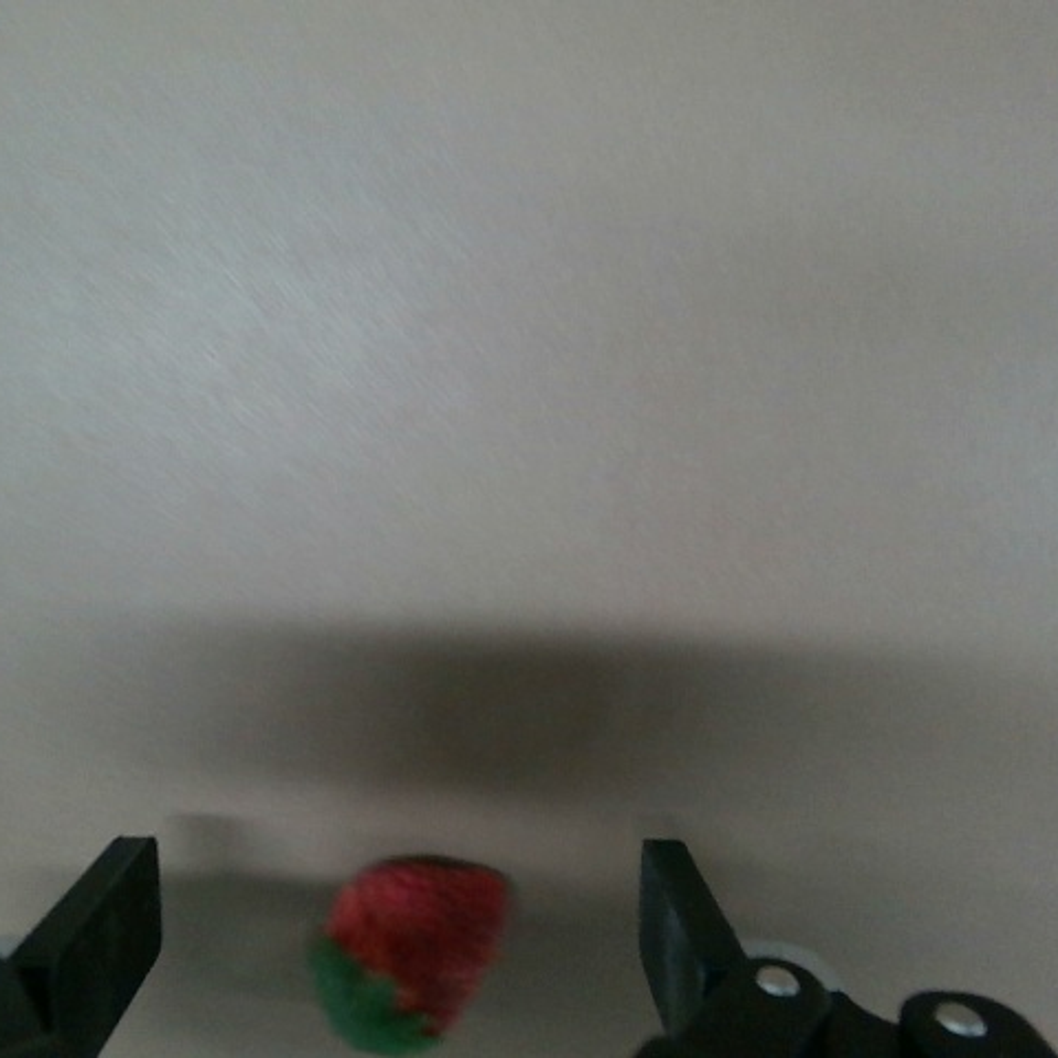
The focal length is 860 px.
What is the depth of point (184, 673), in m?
0.171
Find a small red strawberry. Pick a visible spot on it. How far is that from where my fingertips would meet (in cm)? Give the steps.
Where the fingertips would meet: at (400, 861), depth ~ 16.4 cm
Small red strawberry: at (406, 948), depth ~ 16.2 cm
Forward = object depth - fingertip depth = 16.2 - 16.4 = -0.2 cm
Right of the fingertips ~ 0.1 cm
Down from the fingertips ~ 1.6 cm
Straight-line distance = sqrt(forward**2 + right**2 + down**2) = sqrt((-0.2)**2 + 0.1**2 + 1.6**2) = 1.6 cm
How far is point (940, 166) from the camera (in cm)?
17.4
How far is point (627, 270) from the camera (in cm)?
17.2
